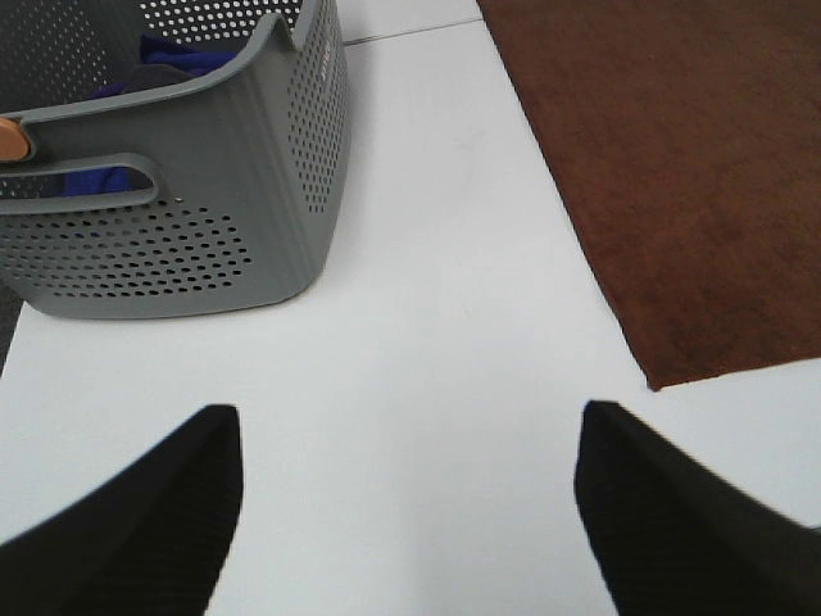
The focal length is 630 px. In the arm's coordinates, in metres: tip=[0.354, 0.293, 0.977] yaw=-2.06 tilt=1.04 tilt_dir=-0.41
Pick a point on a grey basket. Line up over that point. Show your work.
Grey basket: at (240, 146)
Going straight down, the gripper lands: below the picture
Offset right in the picture: about -0.107 m
Offset up in the picture: about 0.232 m
Picture right, in the arm's axes = (cos(yaw), sin(yaw)) = (cos(-2.06), sin(-2.06)) = (-0.470, -0.883)
Picture up, in the arm's axes = (-sin(yaw), cos(yaw)) = (0.883, -0.470)
Move = offset right * picture right + offset up * picture up = -0.107 * (-0.470, -0.883) + 0.232 * (0.883, -0.470) = (0.255, -0.015) m
Goal = tip + move = (0.354, 0.293) + (0.255, -0.015) = (0.609, 0.278) m
Distance to move = sqrt(0.255^2 + (-0.015)^2) = 0.255 m
Lined up before moving (within 0.02 m)? 0.255 >= 0.02, so no
